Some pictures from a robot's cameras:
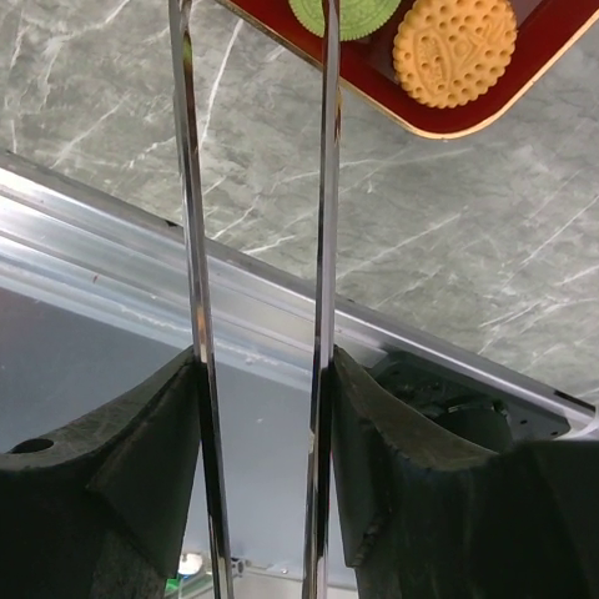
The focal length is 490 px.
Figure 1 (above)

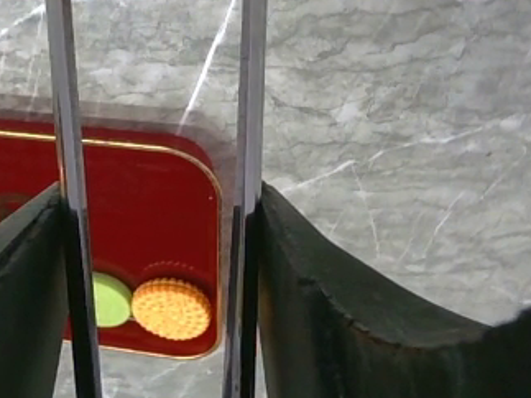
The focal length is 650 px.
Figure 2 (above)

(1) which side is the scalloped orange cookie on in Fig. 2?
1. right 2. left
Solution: 2
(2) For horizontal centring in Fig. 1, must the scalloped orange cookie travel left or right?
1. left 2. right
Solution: 1
